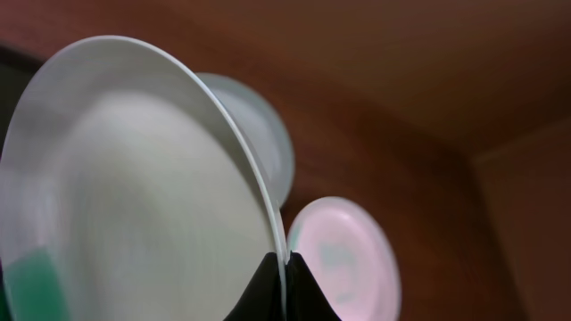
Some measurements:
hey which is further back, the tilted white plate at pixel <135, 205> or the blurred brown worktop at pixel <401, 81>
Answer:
The blurred brown worktop
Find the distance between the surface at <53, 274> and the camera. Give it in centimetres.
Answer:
16.2 centimetres
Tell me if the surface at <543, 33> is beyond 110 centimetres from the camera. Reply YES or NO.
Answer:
NO
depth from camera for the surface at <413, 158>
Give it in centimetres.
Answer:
64.5 centimetres
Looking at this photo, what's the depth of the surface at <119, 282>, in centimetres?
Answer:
14.7 centimetres
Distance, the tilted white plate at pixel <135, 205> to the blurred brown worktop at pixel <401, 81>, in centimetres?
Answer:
56.0 centimetres
